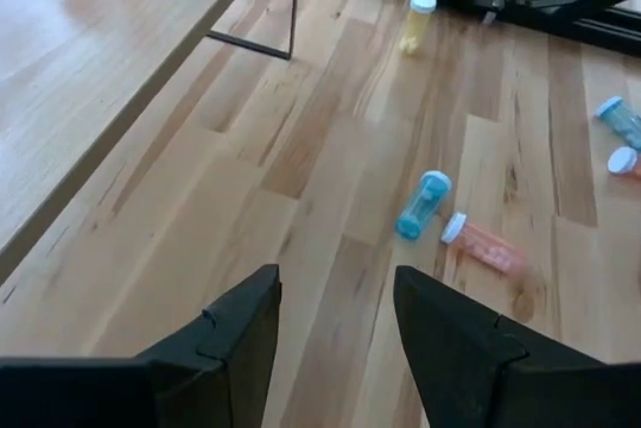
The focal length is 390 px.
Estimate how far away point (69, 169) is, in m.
0.160
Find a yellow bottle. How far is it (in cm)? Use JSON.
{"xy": [416, 29], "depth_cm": 43.2}
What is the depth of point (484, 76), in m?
0.447
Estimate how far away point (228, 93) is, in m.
0.396
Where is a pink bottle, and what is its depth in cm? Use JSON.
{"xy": [484, 245], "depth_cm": 31.4}
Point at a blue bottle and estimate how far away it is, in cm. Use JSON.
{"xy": [433, 186], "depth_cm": 33.2}
